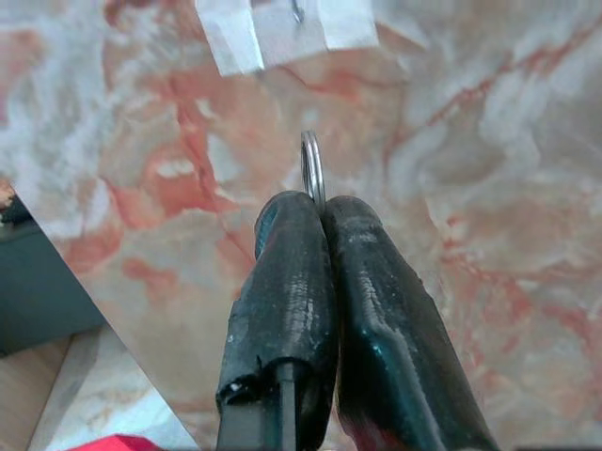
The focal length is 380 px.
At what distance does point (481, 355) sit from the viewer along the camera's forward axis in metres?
0.403

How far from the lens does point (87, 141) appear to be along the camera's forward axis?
0.230 metres

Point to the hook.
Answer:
[298, 12]

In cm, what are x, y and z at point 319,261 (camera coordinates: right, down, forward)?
(0.3, 0.7, 6.5)

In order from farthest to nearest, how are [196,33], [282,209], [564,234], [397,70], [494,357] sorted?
[494,357], [564,234], [397,70], [196,33], [282,209]

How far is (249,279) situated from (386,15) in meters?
0.222

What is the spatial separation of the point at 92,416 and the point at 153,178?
1.128 meters

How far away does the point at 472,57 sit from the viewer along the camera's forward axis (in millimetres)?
253

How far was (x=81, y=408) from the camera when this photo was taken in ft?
3.635

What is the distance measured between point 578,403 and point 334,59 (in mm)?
554

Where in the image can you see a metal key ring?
[312, 164]

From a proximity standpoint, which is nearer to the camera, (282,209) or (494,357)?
(282,209)

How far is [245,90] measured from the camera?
233mm

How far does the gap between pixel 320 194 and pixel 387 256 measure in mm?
40

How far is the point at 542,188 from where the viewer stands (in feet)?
1.044

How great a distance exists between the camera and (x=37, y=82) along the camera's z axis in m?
0.212

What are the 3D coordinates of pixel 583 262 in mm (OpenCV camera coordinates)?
(283, 43, 373)

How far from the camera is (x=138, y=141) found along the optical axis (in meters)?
0.236

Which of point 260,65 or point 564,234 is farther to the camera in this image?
point 564,234
